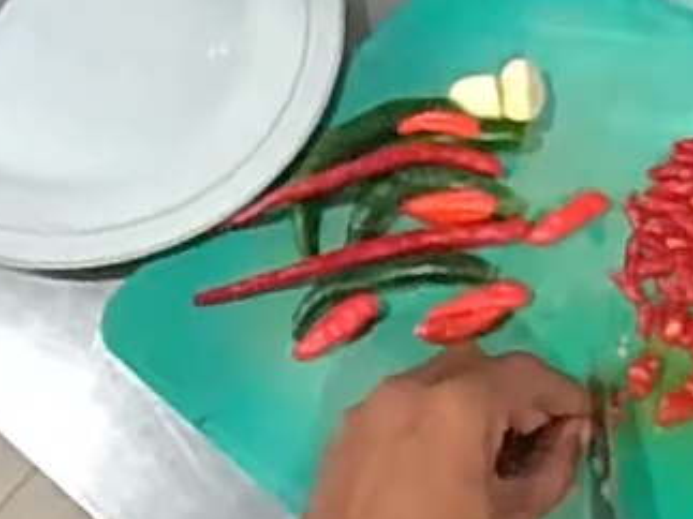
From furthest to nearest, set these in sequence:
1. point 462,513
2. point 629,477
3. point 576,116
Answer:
point 576,116 → point 629,477 → point 462,513

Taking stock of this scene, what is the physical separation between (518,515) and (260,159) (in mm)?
192

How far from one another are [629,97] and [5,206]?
273 mm

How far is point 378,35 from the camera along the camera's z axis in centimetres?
59.3

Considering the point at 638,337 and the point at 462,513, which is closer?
the point at 462,513

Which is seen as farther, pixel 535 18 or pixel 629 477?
pixel 535 18

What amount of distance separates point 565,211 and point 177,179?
0.545 feet

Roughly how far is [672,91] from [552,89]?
2.09 inches

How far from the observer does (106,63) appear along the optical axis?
1.943 ft

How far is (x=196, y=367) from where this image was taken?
0.543m

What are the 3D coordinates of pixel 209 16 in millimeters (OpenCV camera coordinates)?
(-61, -108, 594)

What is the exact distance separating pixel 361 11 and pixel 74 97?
13.5 centimetres

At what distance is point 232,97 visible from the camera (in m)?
0.587

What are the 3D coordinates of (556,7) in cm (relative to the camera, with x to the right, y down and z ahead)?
(9.4, -11.3, 60.0)

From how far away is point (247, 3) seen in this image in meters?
0.593

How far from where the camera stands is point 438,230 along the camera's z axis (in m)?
0.551

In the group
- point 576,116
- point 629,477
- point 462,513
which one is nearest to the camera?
point 462,513

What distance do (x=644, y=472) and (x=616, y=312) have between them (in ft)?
0.214

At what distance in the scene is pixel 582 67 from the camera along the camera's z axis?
59.3cm

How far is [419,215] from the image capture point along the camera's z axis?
552 millimetres

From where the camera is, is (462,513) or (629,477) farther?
(629,477)

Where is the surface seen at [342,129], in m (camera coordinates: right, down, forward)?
(-0.002, -0.055, 0.565)

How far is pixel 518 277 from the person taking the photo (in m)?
0.551
